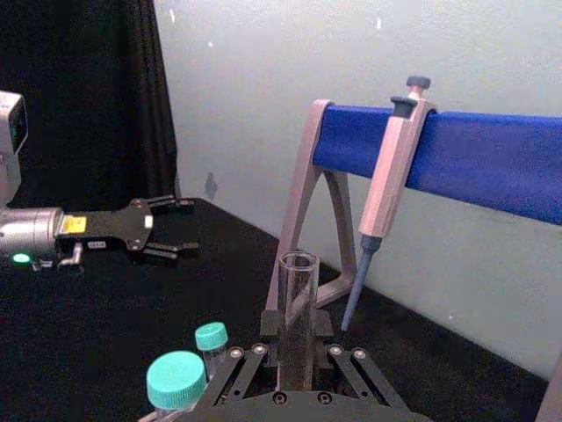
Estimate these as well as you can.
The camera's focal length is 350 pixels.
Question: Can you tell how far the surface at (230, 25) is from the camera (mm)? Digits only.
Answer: 673

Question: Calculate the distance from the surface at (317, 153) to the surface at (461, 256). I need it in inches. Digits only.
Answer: 8.3

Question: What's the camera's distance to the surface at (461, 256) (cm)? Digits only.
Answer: 40.6

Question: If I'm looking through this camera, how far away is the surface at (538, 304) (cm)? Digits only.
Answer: 35.3

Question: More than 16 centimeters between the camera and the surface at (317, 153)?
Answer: yes

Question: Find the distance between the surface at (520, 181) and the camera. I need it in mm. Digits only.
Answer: 236

